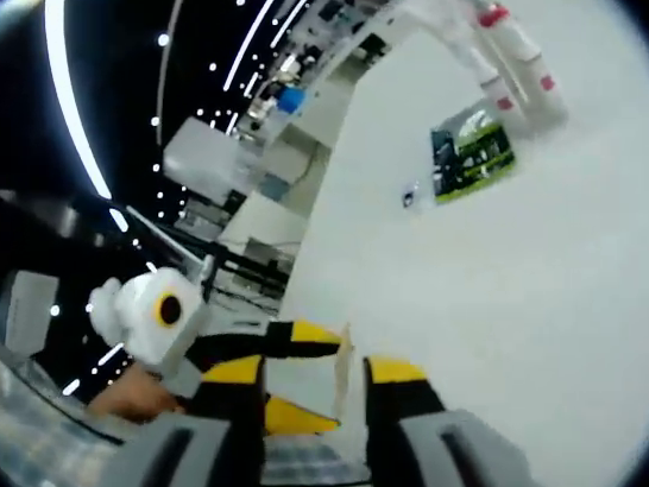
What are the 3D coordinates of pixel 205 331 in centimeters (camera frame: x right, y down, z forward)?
(-9.5, 7.1, 17.4)

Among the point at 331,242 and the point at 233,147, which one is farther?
the point at 233,147

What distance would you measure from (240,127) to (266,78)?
1255 millimetres

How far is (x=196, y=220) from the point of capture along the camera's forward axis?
5253 millimetres

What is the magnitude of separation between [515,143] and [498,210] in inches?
3.53

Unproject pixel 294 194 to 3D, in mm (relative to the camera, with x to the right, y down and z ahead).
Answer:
(-446, -733, 3629)

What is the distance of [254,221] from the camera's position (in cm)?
199.1

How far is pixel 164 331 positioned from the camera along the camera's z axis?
134 mm

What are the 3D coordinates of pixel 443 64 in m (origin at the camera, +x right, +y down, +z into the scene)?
(0.259, -0.383, 0.384)

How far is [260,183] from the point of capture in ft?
13.582

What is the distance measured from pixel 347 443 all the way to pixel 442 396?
0.422 ft

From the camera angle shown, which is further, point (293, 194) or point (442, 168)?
point (293, 194)

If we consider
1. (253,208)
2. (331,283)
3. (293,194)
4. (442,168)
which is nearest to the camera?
(442,168)

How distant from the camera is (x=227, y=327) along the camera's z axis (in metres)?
0.181

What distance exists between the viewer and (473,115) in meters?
0.268

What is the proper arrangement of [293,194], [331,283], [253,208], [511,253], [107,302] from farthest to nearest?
1. [293,194]
2. [253,208]
3. [331,283]
4. [511,253]
5. [107,302]

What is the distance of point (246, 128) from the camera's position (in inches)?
178.54

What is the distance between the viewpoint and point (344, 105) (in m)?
2.355

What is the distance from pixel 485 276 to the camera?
0.618 feet

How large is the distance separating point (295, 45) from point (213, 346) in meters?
5.544

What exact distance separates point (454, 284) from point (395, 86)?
1.882ft

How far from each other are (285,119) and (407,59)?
2.614 meters

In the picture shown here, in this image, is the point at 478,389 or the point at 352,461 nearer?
the point at 478,389
